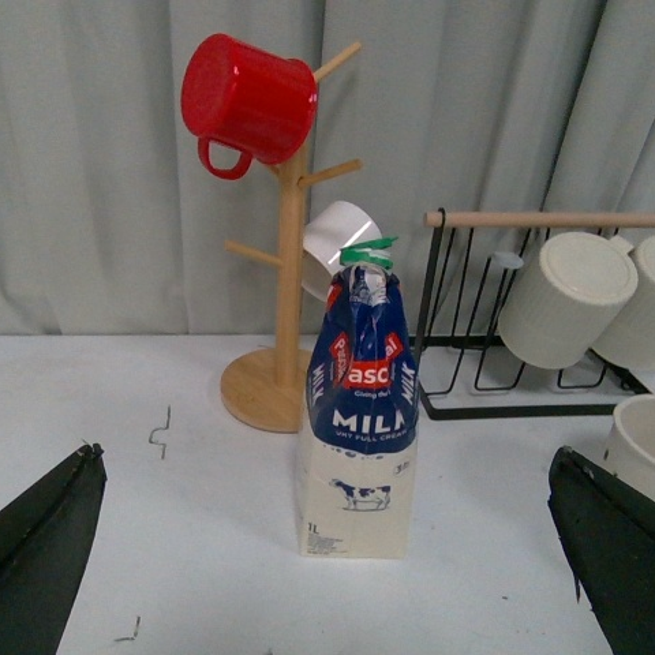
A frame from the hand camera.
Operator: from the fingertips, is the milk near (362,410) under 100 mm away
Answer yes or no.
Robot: no
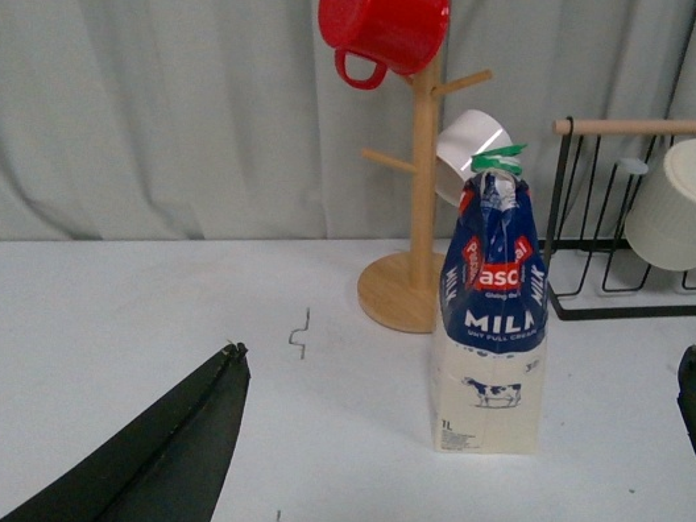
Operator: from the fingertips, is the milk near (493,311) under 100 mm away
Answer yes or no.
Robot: no
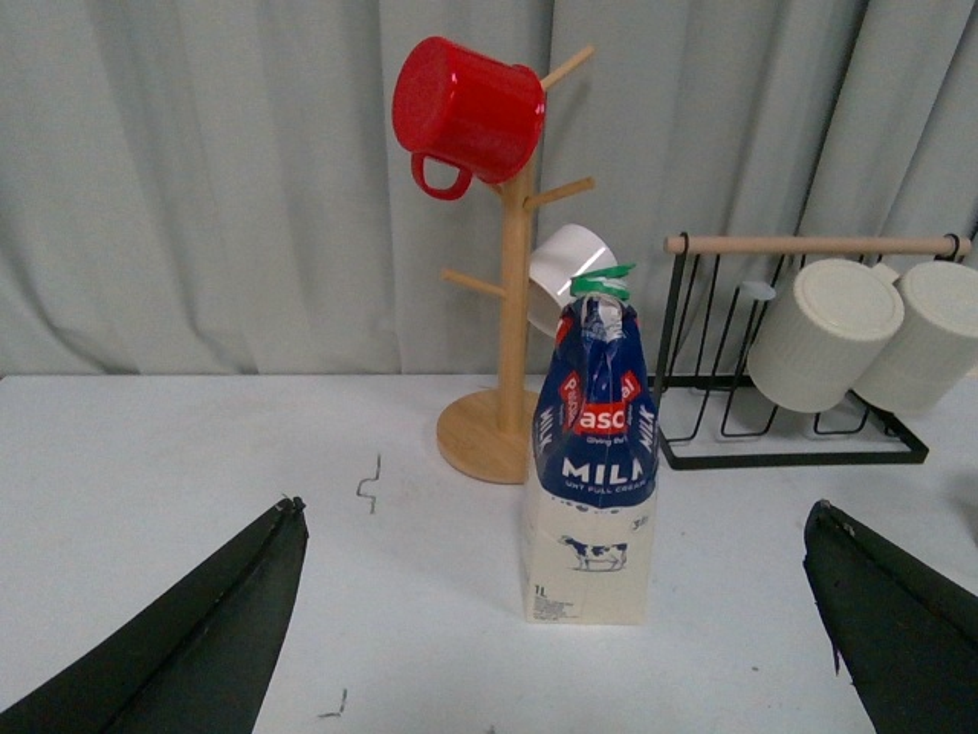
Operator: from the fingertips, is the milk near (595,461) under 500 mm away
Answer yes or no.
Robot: yes
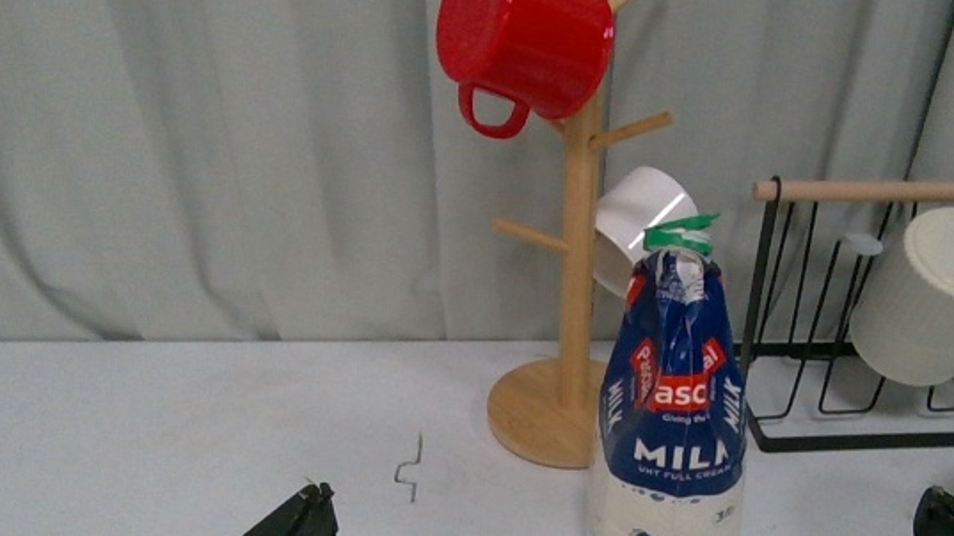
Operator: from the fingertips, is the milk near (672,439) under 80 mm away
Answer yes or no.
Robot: no
